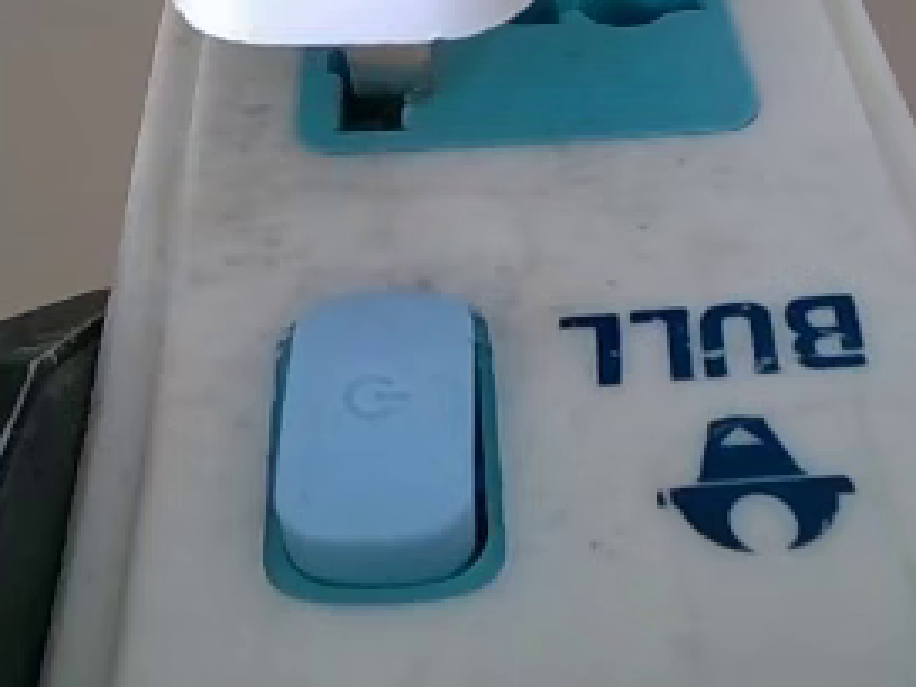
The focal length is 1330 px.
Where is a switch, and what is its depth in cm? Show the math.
Location: (378, 422)
Edge pixels: (277, 441), (476, 441)
Apparent span = 476 - 277 = 199 px
Real span ≈ 1.1 cm
Distance from the camera = focal length × real span / apparent span = 1330 × 1.1 / 199 = 7.4 cm
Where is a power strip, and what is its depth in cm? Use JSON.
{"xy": [789, 597], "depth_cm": 6.8}
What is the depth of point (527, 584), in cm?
7.0
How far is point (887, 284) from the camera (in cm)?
8.3
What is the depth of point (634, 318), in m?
0.081
